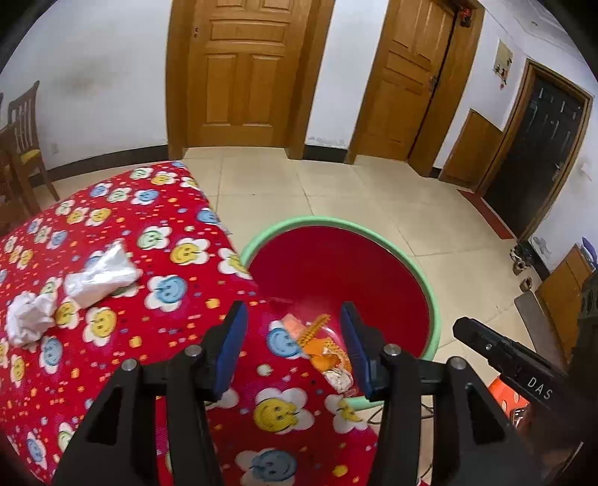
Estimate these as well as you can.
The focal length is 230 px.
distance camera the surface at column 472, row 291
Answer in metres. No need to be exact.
1.02 metres

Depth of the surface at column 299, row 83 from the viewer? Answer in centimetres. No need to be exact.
128 centimetres

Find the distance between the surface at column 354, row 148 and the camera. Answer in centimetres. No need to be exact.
164 centimetres

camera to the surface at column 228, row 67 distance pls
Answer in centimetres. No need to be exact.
117 centimetres

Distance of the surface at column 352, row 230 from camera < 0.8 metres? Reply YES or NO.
YES

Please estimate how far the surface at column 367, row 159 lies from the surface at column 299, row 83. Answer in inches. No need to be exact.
37 inches

